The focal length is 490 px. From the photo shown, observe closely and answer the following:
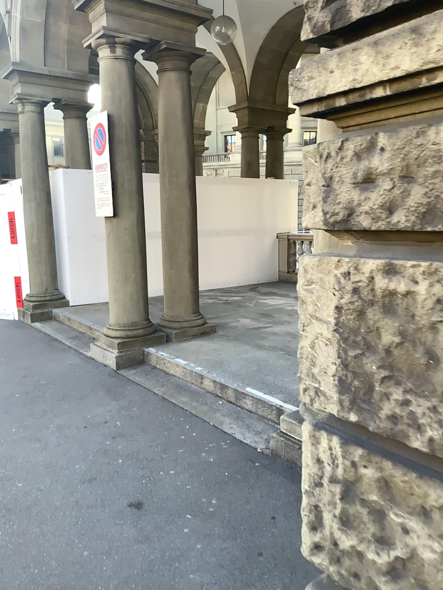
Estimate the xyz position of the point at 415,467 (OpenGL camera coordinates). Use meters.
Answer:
(0.48, -0.44, -1.20)

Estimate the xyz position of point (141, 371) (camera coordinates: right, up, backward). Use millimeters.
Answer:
(-799, -828, -4910)

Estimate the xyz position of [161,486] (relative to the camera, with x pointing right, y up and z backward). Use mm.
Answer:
(-334, -1119, -2770)

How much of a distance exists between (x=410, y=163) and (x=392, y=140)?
0.08 meters

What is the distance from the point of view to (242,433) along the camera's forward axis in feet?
11.2

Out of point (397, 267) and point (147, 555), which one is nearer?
point (397, 267)

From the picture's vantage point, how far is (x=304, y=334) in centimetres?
143

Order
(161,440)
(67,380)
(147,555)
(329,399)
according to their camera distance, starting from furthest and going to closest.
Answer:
1. (67,380)
2. (161,440)
3. (147,555)
4. (329,399)

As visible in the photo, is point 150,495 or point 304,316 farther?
point 150,495

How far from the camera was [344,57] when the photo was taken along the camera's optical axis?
1.21 metres

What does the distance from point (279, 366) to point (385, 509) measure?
298cm

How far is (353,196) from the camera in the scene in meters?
1.26

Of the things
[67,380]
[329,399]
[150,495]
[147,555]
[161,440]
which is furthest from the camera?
[67,380]

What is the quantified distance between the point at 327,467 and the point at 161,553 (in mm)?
1187

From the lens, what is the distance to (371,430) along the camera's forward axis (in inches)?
51.3

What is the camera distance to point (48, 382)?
463 cm

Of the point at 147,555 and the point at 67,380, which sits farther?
the point at 67,380

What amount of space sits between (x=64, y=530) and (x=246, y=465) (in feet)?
3.61

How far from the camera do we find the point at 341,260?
1314mm

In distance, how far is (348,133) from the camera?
1.29m

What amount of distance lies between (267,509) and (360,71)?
2.15 metres

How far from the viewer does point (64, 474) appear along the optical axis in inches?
115

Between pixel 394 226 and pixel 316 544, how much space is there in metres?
1.00
